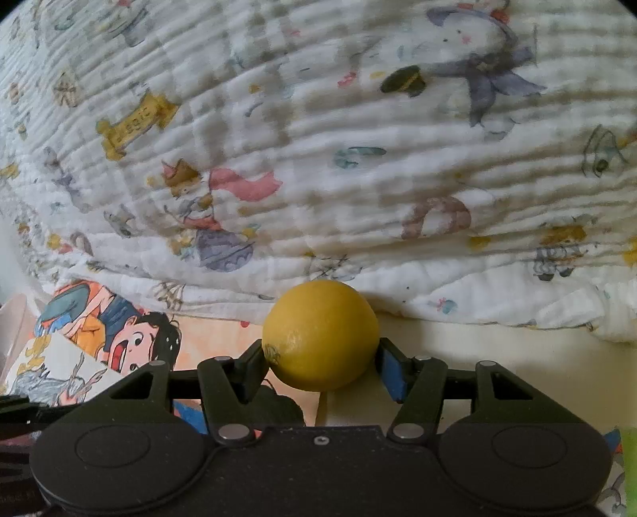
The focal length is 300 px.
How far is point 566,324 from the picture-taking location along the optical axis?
0.451 feet

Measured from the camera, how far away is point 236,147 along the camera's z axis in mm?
136

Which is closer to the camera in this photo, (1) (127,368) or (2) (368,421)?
(2) (368,421)

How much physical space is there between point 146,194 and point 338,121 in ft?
0.43

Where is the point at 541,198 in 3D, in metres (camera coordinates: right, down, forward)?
(0.110, -0.038, 0.116)

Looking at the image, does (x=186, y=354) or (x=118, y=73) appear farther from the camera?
(x=186, y=354)

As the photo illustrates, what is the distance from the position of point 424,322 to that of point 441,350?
0.074 ft

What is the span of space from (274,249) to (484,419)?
0.475 feet

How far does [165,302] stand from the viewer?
209mm

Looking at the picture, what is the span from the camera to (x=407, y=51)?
0.09 meters

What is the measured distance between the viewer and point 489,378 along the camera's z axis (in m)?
0.07

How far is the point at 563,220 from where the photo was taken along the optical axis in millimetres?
121

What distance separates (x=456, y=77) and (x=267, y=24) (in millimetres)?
83

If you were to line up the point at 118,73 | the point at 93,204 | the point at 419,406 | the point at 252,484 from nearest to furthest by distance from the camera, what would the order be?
the point at 252,484
the point at 419,406
the point at 118,73
the point at 93,204

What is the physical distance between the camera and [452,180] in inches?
4.86

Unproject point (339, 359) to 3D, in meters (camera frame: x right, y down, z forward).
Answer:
(0.007, 0.034, 0.117)

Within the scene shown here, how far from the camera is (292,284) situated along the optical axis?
186 mm

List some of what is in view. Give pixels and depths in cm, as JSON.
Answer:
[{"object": "yellow lemon", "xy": [320, 330], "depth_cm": 11.8}]
